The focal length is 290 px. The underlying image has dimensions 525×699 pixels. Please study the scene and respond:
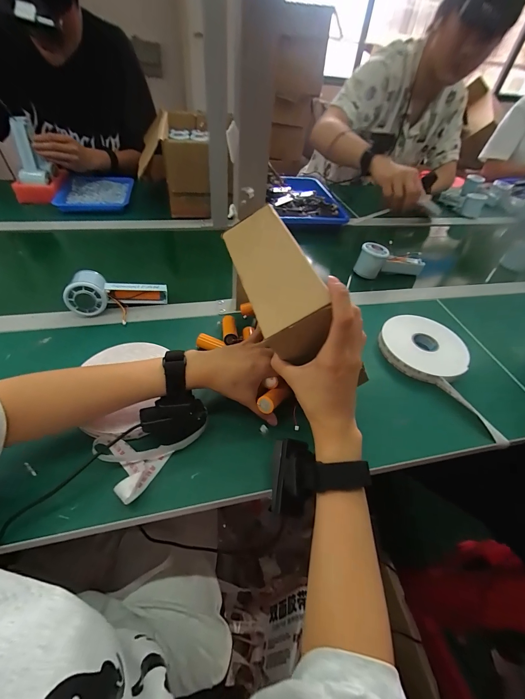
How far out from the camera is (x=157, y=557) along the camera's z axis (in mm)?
397

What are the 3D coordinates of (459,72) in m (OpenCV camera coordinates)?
(0.510, -0.721, 0.762)

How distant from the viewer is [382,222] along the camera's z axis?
2.831 feet

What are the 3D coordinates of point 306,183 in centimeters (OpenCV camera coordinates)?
(14.6, -55.3, 97.5)

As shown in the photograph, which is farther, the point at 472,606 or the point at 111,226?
the point at 111,226

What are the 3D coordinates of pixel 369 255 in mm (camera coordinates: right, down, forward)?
(227, -200, 620)

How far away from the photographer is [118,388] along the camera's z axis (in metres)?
0.322

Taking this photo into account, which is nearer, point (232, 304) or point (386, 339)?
point (386, 339)

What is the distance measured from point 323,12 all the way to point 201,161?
1.800m

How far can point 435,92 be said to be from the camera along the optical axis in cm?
87.7

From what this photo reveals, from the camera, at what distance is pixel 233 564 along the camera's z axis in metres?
0.691

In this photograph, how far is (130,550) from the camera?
40.8 cm

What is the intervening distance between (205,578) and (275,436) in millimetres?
254

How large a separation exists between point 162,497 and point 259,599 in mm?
567

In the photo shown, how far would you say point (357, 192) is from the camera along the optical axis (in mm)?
964

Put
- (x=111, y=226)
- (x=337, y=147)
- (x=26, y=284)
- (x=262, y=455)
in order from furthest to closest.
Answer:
(x=26, y=284) > (x=337, y=147) > (x=111, y=226) > (x=262, y=455)

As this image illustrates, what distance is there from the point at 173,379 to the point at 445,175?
4.015 feet

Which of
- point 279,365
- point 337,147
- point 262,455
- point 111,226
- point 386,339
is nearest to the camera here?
point 279,365

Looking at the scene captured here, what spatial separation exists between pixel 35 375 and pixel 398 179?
814 millimetres

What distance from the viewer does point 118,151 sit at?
0.880 metres

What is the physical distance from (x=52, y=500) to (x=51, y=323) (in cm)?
28.1

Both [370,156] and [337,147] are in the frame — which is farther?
[337,147]

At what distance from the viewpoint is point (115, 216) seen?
0.724 m
